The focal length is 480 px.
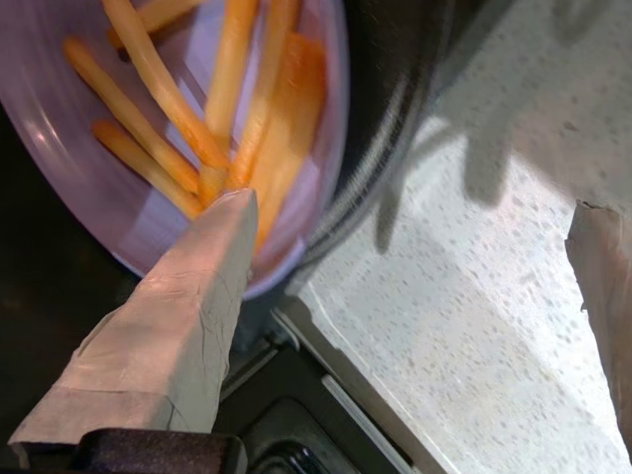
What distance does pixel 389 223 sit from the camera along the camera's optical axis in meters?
0.239

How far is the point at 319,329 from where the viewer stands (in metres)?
0.302

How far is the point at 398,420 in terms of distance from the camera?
29.5cm

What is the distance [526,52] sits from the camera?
0.171m

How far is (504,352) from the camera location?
0.748 feet

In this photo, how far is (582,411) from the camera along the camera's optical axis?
0.217 m

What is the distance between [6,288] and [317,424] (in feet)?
0.613

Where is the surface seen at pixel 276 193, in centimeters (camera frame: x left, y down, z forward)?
(1.3, -1.5, 17.3)

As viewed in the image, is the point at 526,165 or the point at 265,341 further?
the point at 265,341

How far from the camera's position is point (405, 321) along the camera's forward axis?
0.842ft

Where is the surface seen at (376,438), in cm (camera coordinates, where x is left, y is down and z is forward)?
(-3.8, 12.5, 29.8)

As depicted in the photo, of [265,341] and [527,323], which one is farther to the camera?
[265,341]

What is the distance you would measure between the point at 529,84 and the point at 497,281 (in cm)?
8.8

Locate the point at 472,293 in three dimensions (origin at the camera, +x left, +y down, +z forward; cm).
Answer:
(-7.5, 2.7, 22.5)

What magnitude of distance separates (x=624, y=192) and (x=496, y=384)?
118 millimetres

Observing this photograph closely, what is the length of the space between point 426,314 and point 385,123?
12.9cm

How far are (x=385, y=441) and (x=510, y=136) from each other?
0.672 ft

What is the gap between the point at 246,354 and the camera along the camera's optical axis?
1.011ft

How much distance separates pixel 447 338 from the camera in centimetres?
24.5

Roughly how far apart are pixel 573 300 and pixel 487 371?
0.205ft
